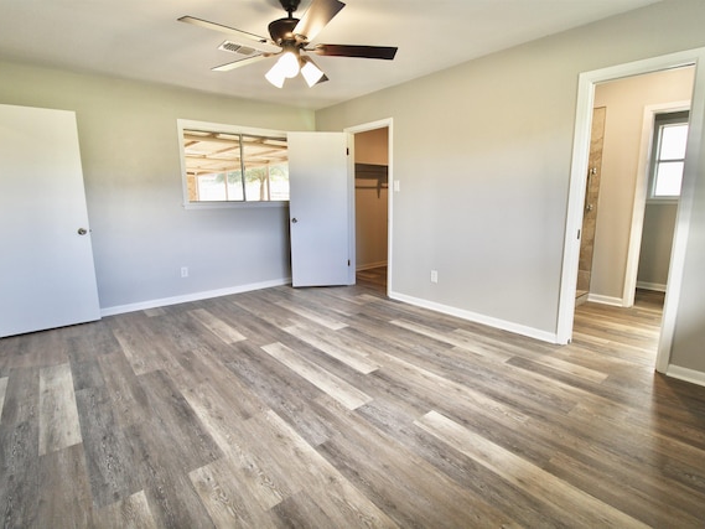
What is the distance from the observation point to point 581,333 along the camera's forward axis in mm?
3229

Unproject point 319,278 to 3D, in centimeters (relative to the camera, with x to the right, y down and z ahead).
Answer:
(-47, 19, 499)

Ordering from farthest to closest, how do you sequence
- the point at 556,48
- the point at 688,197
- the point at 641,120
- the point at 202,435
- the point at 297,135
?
the point at 297,135
the point at 641,120
the point at 556,48
the point at 688,197
the point at 202,435

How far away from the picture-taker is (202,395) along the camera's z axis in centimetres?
227

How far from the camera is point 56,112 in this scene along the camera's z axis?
3224 mm

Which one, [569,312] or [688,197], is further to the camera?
[569,312]

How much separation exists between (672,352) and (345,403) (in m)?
2.26

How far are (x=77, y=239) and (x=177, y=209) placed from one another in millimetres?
1045

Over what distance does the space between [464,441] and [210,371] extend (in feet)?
5.86

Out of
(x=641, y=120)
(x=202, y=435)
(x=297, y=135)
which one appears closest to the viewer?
(x=202, y=435)

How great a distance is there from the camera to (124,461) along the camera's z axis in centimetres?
170

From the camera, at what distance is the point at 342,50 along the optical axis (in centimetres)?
231

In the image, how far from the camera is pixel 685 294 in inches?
92.7

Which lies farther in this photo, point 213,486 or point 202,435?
point 202,435

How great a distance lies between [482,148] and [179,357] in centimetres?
319

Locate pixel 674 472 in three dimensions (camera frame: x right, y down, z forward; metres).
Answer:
(1.44, 0.93, 1.61)

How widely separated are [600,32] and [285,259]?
161 inches

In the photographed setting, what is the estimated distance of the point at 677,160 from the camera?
431 centimetres

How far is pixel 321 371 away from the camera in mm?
2575

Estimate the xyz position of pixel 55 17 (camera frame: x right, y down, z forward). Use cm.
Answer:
(-202, -167, 241)

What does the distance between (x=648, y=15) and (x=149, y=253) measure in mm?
4806

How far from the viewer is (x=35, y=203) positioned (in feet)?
10.6

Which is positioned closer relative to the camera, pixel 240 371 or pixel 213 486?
pixel 213 486
